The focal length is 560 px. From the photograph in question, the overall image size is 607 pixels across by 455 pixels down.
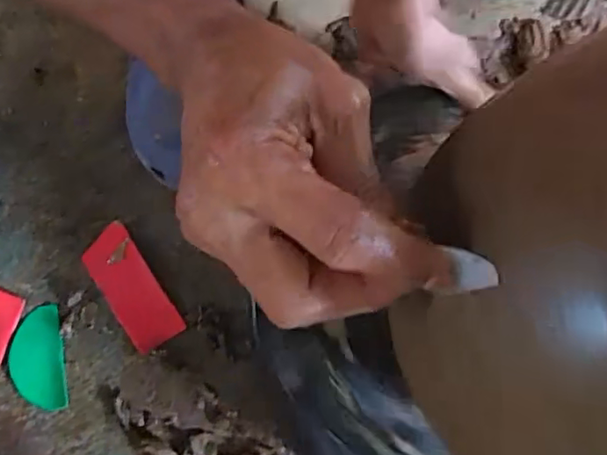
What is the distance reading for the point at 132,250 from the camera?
1.597ft

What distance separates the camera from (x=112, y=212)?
1.605 feet

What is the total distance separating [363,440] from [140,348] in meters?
0.19

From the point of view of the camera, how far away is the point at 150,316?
48.6 cm

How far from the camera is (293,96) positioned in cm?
20.7

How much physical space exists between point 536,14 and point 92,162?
46.2 cm

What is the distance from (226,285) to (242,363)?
0.07 meters

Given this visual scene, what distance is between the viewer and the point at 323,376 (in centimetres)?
41.7

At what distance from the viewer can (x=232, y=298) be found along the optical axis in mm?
498

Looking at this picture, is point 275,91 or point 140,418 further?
point 140,418

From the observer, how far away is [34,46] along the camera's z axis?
49.3cm

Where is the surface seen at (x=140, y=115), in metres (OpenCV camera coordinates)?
(-0.146, -0.100, 0.472)

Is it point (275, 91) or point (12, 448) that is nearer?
point (275, 91)

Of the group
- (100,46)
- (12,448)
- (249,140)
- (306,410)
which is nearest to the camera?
(249,140)

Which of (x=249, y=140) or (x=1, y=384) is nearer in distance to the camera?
(x=249, y=140)

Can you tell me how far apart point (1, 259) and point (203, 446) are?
0.24 m

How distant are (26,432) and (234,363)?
0.601 ft

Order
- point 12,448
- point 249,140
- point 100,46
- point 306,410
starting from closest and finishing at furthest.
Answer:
point 249,140 → point 306,410 → point 12,448 → point 100,46

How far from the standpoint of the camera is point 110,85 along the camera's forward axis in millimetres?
501

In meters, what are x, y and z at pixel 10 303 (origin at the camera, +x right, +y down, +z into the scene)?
(-0.257, 0.067, 0.463)

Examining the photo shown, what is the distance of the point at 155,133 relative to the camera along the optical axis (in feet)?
1.53

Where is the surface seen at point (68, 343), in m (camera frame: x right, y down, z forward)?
(-0.204, 0.099, 0.467)

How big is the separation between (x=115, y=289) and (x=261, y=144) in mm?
336
